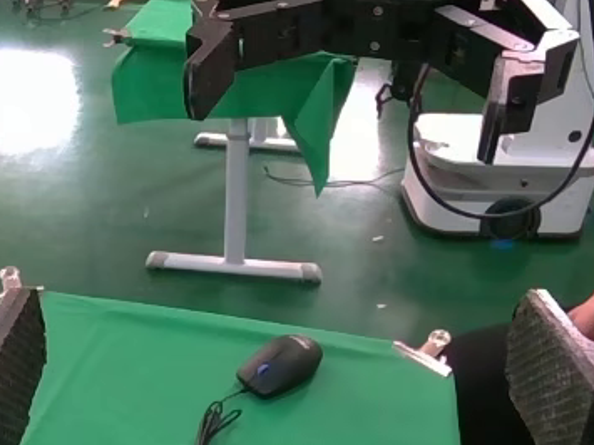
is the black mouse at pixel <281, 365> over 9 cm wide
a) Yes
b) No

b

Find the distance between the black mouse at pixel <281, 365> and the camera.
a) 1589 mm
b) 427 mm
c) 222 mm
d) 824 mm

d

